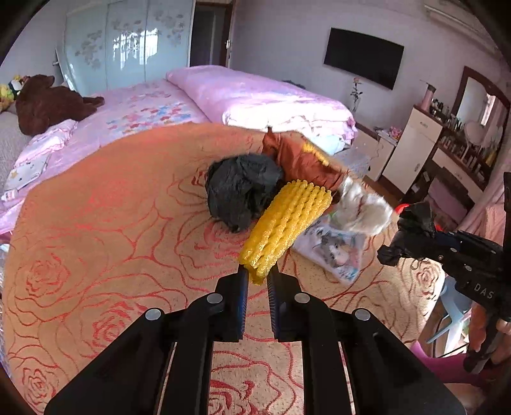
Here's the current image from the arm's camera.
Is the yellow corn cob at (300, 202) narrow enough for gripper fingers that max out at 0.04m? Yes.
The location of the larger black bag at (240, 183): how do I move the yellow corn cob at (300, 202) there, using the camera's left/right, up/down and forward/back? Left 0.042m, then up 0.019m, then forward 0.050m.
